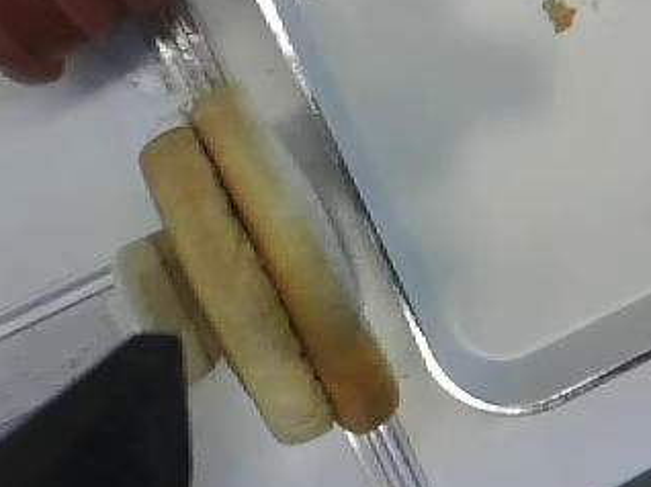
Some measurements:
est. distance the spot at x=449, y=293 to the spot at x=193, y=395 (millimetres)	83
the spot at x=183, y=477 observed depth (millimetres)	123
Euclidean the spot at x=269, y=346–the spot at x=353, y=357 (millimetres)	18
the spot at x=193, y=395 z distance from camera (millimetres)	312
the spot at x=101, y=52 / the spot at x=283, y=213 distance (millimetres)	117
